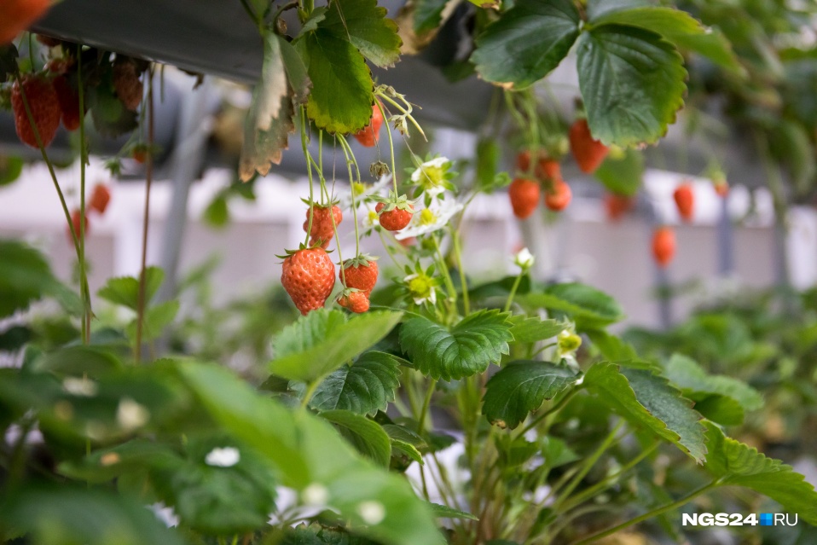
gripper opening for the strawberry leaf at column 629, row 84 ... 60 millimeters
the hanging stem at column 144, row 226 span across ... 3 millimeters
straight-line distance the hanging stem at column 144, row 226 to the strawberry leaf at column 629, row 84 ... 291 millimeters
the hanging stem at column 144, row 226 len ... 165 millimeters
